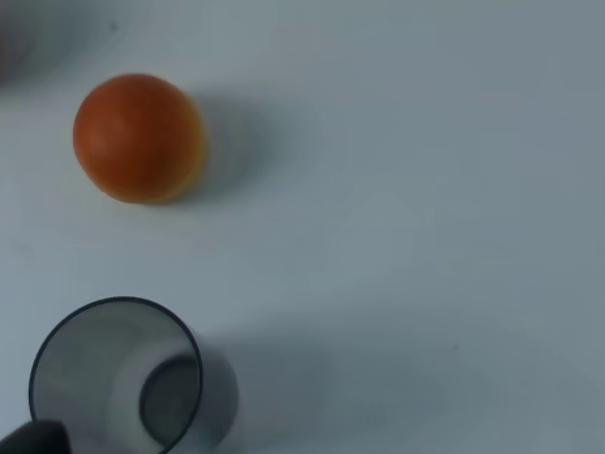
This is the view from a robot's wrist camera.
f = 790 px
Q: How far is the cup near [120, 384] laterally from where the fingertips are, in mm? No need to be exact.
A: 108 mm left.
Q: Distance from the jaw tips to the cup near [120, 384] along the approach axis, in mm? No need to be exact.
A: 229 mm.
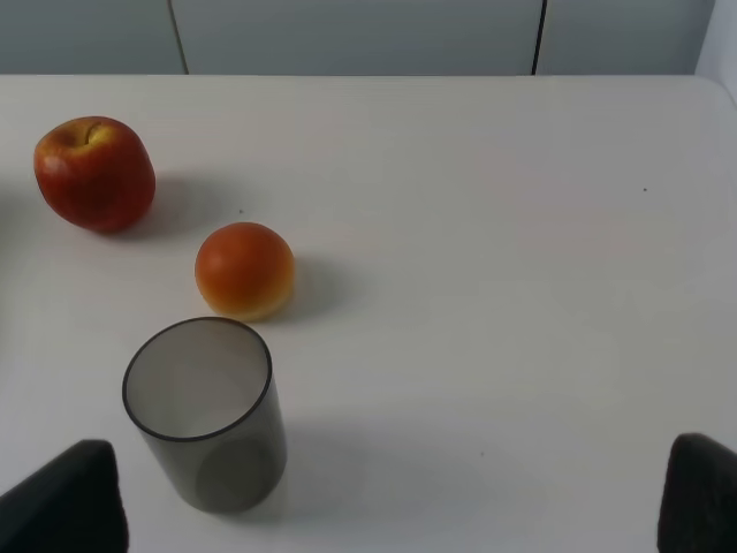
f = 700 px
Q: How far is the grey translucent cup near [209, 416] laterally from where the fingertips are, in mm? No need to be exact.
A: 87 mm left.
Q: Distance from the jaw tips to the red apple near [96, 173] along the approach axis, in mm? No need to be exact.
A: 368 mm.
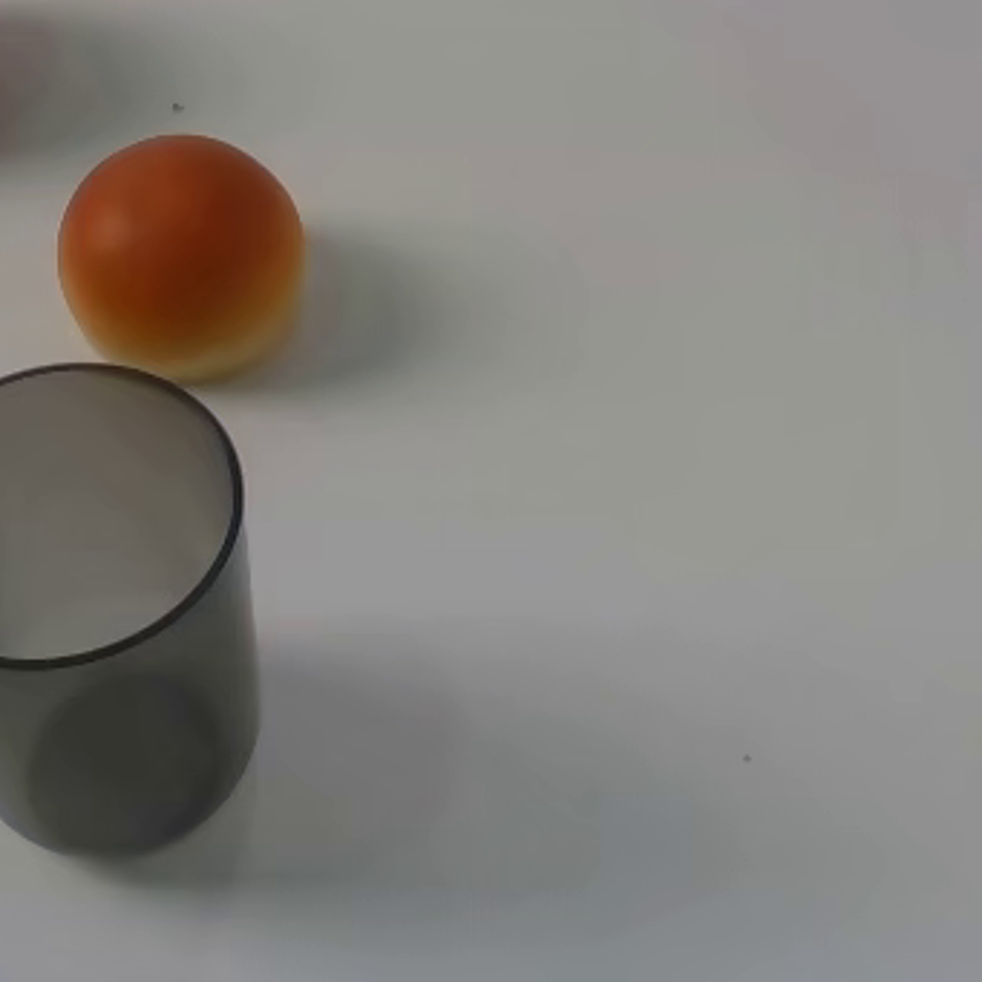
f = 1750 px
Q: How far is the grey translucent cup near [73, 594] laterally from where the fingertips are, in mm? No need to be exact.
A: 73 mm left.
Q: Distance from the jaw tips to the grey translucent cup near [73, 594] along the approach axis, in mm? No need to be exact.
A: 242 mm.
